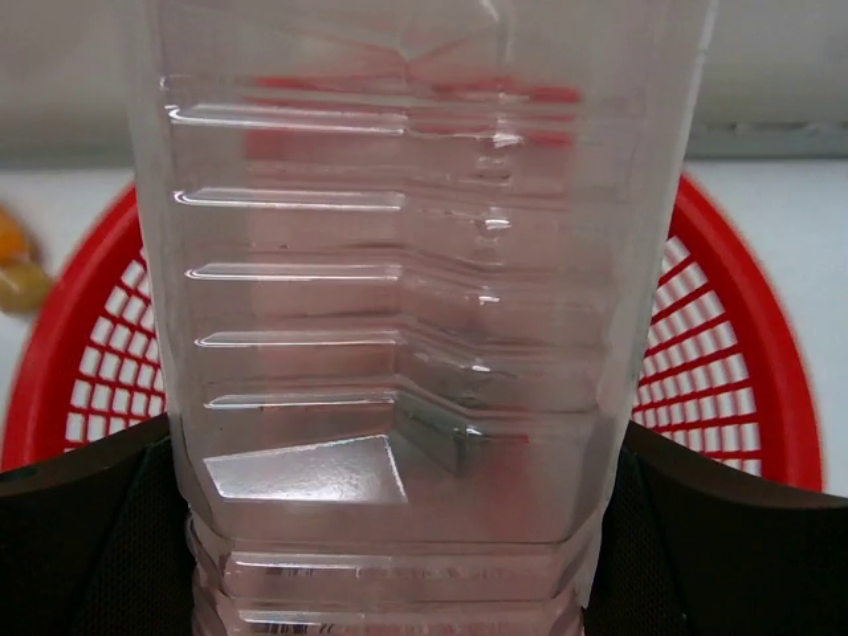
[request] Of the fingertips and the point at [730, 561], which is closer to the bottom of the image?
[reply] the point at [730, 561]
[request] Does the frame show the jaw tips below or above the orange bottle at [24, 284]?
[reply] below
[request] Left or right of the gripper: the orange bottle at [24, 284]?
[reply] left
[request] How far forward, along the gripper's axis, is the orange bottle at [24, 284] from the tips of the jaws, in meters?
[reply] 0.180 meters
